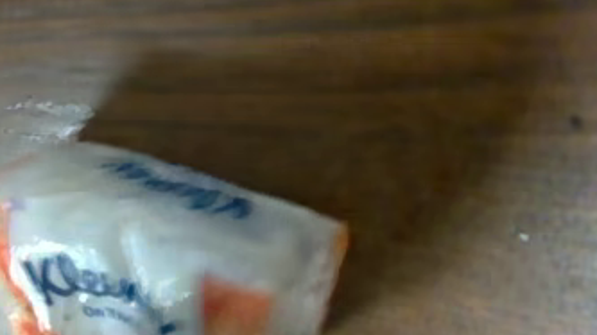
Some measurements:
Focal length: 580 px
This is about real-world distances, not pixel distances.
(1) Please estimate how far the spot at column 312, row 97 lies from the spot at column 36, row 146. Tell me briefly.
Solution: Just about 0.058 m.
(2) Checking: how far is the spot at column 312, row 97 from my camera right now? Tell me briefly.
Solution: Around 0.083 m.
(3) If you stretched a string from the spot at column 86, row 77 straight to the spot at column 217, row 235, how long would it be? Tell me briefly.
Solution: Around 0.038 m, point to point.
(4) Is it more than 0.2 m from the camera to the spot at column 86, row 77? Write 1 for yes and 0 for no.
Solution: 0
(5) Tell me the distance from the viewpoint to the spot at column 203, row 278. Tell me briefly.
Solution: 0.080 m or so.
